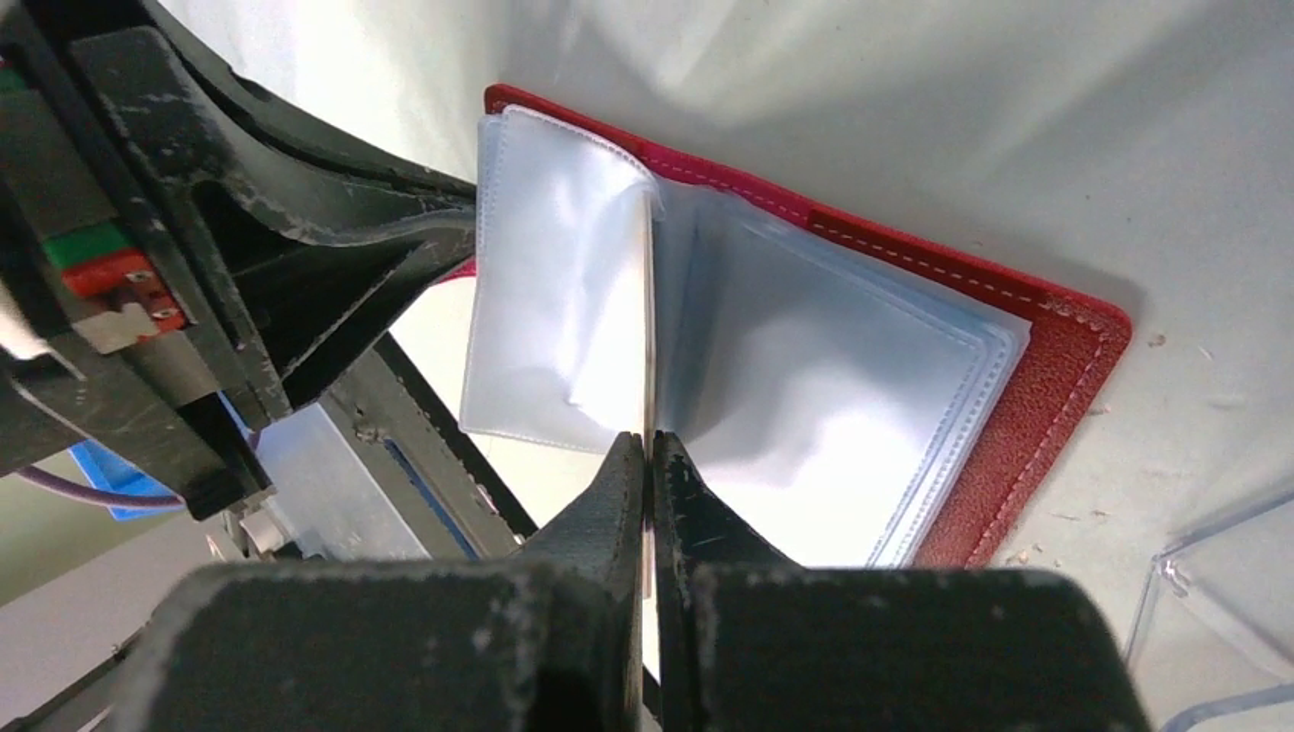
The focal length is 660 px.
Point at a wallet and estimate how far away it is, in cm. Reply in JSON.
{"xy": [869, 372], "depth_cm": 13.9}
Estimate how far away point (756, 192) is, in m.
0.140
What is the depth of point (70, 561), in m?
1.702
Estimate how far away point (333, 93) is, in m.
0.237
